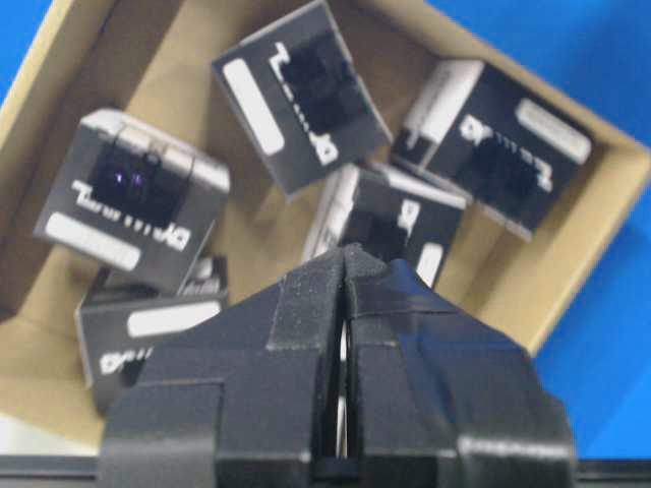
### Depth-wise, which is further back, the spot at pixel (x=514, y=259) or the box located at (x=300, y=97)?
the spot at pixel (x=514, y=259)

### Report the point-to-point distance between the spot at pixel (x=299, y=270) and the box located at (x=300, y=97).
12.9cm

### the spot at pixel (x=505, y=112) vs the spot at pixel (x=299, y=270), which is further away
the spot at pixel (x=505, y=112)

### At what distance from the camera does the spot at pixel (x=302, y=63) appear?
24.1cm

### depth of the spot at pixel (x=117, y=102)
28.7cm

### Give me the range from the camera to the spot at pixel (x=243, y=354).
8.8cm

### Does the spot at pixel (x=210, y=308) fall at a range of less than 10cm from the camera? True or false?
false

